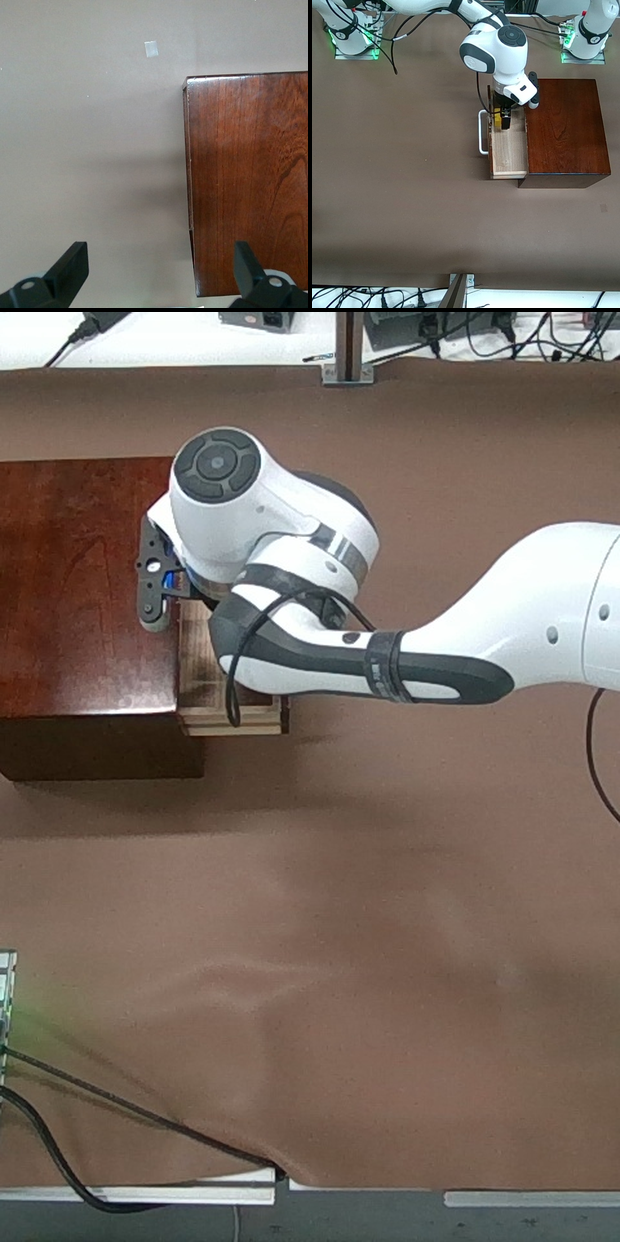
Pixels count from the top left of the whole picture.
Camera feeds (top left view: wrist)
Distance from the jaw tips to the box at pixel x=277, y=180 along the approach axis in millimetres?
195 millimeters
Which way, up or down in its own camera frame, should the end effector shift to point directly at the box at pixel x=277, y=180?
Up
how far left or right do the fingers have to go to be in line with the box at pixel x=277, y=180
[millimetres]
Right: 155 millimeters
